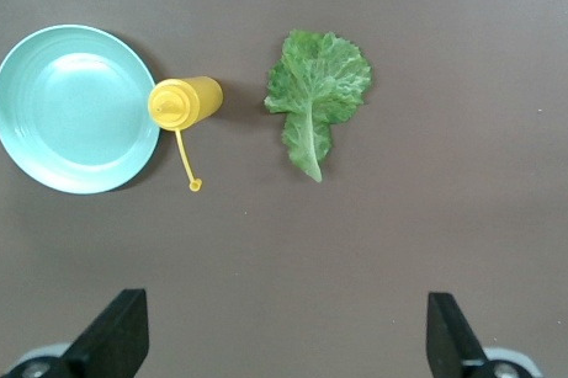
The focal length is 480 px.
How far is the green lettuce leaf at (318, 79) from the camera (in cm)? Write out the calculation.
True span ≈ 14.0 cm
Edges: (284, 143), (341, 38)
Span in pixels = √((341 − 284)² + (143 − 38)²) = 119 px
Depth = focal length × true span / span in pixels = 480 × 14.0 / 119 = 56.5 cm
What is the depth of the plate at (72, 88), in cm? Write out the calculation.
True span ≈ 19.9 cm
Edges: (65, 25), (83, 194)
Span in pixels = √((83 − 65)² + (194 − 25)²) = 170 px
Depth = focal length × true span / span in pixels = 480 × 19.9 / 170 = 56.2 cm
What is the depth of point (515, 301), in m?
0.614
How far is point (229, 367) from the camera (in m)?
0.630
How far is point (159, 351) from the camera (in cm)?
62.8
